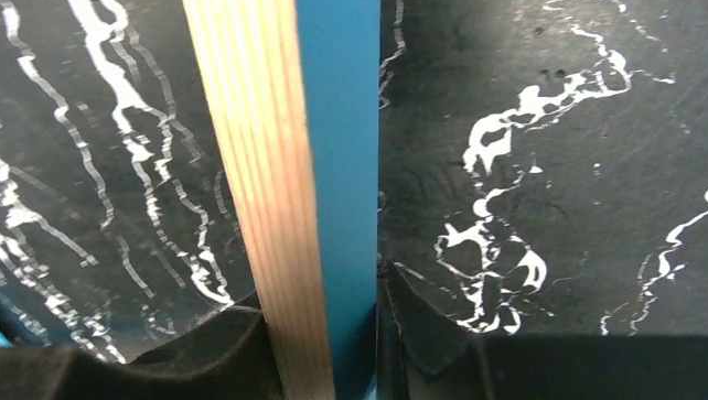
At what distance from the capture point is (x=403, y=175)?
202 mm

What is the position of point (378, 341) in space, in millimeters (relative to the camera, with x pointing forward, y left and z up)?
(118, -6, -35)

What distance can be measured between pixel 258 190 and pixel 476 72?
114 mm

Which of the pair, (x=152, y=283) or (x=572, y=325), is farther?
(x=152, y=283)

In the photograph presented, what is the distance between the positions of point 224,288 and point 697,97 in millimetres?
243

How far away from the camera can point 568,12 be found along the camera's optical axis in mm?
148

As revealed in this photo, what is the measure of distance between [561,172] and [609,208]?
2.8cm

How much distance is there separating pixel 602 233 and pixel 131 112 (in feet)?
0.683

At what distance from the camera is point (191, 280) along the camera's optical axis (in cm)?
28.1

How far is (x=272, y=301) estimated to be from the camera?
9.6cm

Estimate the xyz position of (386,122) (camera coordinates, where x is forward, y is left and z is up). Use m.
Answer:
(0.187, -0.013, 0.030)

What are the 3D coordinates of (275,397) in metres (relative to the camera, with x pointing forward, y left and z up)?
(0.111, 0.018, -0.046)

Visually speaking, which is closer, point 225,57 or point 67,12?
point 225,57

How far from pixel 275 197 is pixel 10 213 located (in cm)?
26.6

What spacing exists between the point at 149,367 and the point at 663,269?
219 millimetres

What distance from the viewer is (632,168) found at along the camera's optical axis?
179 mm

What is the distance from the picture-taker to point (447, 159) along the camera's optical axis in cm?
19.2

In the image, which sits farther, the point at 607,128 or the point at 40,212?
the point at 40,212

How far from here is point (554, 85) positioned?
6.46 inches

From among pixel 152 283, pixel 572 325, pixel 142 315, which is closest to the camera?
pixel 572 325

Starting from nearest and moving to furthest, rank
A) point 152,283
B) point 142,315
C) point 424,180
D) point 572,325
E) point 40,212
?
1. point 424,180
2. point 572,325
3. point 40,212
4. point 152,283
5. point 142,315

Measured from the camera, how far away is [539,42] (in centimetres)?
15.6

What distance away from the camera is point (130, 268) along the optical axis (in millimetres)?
284
